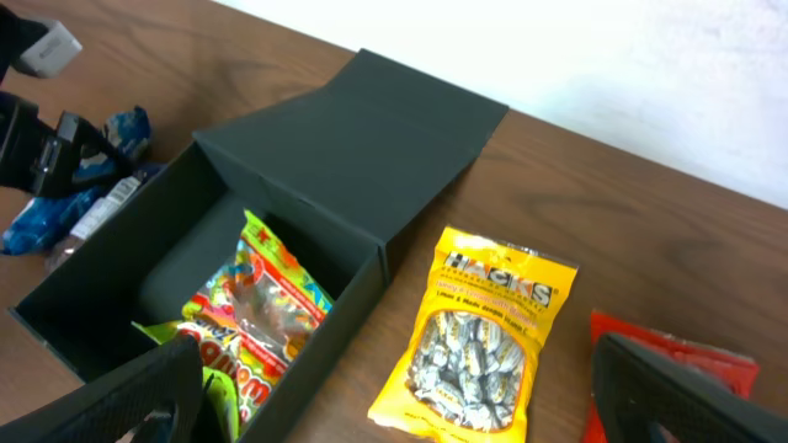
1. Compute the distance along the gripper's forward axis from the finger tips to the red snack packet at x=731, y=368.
139 mm
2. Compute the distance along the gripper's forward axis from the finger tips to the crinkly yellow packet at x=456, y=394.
135 mm
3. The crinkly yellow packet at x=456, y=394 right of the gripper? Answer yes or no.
yes
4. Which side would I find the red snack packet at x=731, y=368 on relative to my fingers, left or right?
right
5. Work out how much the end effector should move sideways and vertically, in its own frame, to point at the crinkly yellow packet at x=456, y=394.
right by 46 mm, down by 160 mm
